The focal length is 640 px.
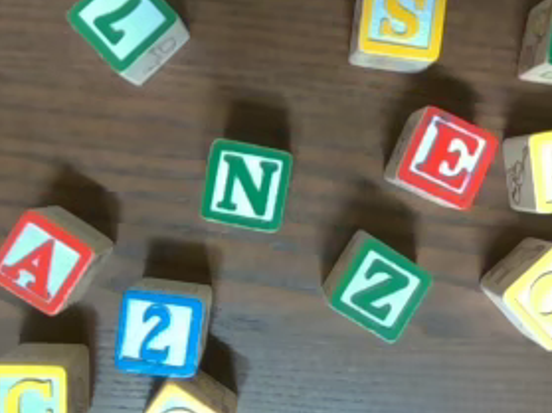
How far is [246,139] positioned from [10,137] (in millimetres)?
95

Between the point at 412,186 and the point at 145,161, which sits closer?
the point at 412,186

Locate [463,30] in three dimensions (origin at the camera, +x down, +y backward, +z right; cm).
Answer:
(-7.3, -26.1, 7.8)

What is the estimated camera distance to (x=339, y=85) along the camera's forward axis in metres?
0.262

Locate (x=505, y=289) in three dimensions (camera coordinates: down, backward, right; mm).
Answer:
(31, -236, 86)

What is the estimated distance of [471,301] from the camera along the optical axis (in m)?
0.266

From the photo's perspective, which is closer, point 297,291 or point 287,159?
point 287,159

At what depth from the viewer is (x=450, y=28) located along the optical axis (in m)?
0.261

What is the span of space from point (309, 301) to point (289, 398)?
4.2cm

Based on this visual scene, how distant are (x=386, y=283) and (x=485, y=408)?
81 mm

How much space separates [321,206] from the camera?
0.868 ft

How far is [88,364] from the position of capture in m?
0.265

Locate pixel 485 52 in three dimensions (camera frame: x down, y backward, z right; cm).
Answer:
(-6.4, -26.1, 8.7)

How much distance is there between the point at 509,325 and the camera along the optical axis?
0.874ft

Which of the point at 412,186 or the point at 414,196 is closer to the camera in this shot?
the point at 412,186

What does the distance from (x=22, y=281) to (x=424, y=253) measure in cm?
15.6

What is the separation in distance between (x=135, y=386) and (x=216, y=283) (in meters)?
0.054

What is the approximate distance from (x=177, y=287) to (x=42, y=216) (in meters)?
0.055

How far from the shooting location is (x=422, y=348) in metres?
0.267

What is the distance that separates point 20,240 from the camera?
23.6 centimetres

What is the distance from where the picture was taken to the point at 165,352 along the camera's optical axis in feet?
0.777
